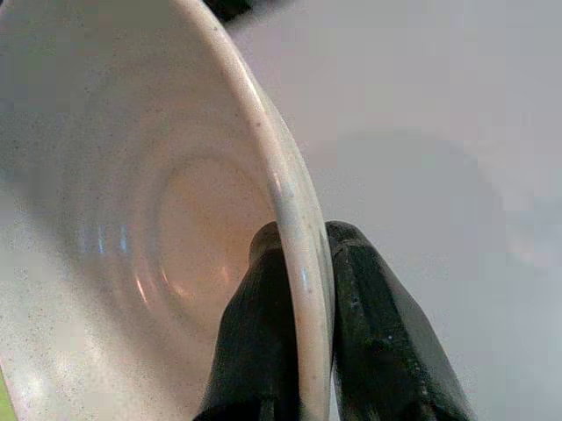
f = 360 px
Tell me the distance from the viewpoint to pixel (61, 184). approx. 14.2 cm
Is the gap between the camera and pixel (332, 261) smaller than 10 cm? yes
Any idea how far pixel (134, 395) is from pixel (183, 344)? approx. 2.9 cm
